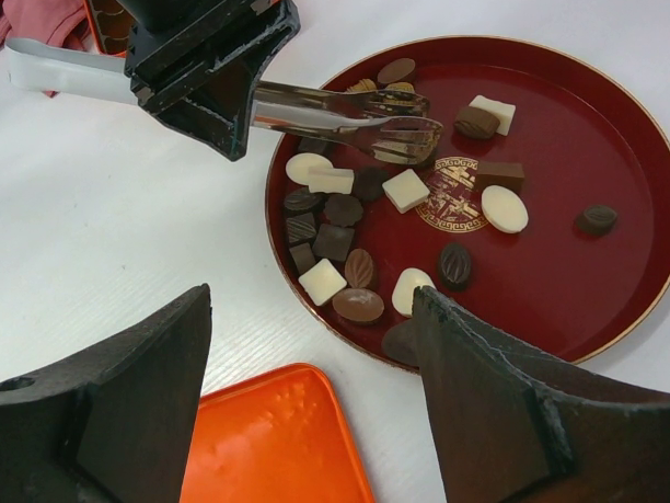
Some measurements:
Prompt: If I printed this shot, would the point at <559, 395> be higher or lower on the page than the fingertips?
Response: In the shot, the point at <559, 395> appears lower than the fingertips.

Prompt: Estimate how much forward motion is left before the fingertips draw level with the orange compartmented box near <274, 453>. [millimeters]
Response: Looks like 8 millimeters.

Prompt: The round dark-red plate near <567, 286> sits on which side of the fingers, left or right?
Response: right

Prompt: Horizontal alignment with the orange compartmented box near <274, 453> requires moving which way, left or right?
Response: The orange compartmented box near <274, 453>? left.

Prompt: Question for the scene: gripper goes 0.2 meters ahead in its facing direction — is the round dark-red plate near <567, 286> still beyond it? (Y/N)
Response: N

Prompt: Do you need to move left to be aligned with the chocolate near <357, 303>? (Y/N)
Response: N

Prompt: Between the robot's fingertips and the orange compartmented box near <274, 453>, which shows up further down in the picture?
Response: The orange compartmented box near <274, 453> is further down in the picture.

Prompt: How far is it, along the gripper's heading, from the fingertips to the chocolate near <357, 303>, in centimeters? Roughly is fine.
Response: 10 centimeters ahead.

